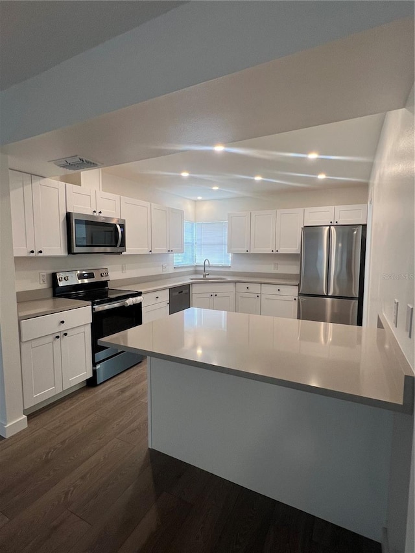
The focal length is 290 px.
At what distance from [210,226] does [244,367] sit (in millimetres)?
4926

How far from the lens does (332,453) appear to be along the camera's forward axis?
148 centimetres

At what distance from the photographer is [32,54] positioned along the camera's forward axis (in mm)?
1577

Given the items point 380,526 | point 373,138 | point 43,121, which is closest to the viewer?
point 380,526

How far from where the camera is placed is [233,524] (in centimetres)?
152

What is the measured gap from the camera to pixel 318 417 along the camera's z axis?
59.4 inches

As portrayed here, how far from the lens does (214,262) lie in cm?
597

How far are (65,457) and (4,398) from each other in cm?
68

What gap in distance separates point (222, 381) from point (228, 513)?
68 cm

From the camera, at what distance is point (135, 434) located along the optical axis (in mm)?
2234

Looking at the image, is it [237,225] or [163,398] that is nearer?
[163,398]

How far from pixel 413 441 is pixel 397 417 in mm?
376

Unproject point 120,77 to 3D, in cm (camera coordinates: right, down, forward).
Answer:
(-44, -100, 145)

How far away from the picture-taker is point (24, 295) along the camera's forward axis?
282 cm

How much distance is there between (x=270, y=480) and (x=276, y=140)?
2.63 m

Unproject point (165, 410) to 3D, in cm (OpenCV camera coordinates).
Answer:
(-29, 91, 197)

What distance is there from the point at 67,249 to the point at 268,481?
2631 mm

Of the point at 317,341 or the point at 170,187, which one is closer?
the point at 317,341

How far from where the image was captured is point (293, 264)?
5125mm

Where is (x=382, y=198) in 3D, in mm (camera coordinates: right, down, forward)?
(1266, -562, 2074)

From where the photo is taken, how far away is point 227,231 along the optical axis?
535cm

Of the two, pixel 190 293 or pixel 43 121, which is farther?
pixel 190 293

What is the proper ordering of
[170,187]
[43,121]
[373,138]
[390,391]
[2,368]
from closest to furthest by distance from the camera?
1. [390,391]
2. [43,121]
3. [2,368]
4. [373,138]
5. [170,187]
